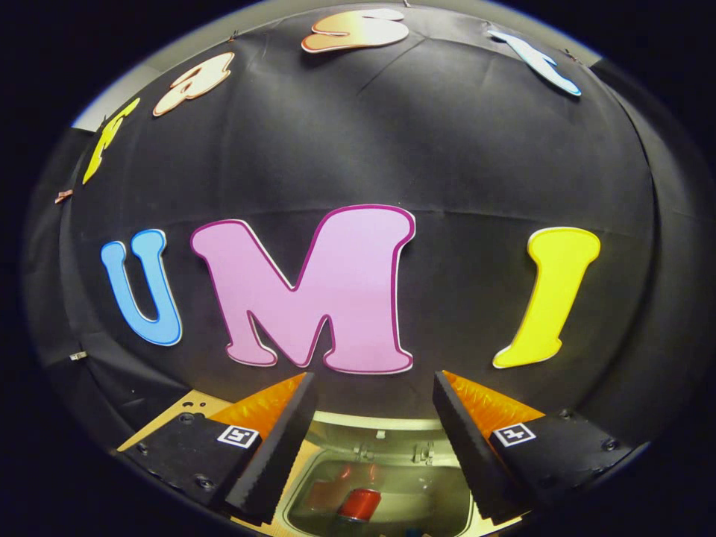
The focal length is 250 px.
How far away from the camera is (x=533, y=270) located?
275mm

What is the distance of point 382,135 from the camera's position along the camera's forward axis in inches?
9.97

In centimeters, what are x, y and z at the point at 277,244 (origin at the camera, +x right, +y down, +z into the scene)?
(-10.8, -3.7, 30.9)

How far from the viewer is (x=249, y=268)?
12.66 inches

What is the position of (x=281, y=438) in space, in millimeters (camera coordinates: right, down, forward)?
(-32, 74, 68)

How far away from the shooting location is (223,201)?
0.302 meters

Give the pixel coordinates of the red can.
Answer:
[359, 505]

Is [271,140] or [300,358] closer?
[271,140]

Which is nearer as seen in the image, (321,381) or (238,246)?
(238,246)

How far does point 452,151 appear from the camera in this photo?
0.808 ft

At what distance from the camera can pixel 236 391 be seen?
456 mm

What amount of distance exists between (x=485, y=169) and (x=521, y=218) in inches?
3.45

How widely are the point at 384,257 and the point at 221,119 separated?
36.5cm

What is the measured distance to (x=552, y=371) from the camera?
1.079 feet

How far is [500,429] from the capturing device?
5.7 cm

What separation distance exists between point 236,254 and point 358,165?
8.56 inches

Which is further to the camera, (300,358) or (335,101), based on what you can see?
(300,358)

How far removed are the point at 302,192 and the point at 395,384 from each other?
0.370 m
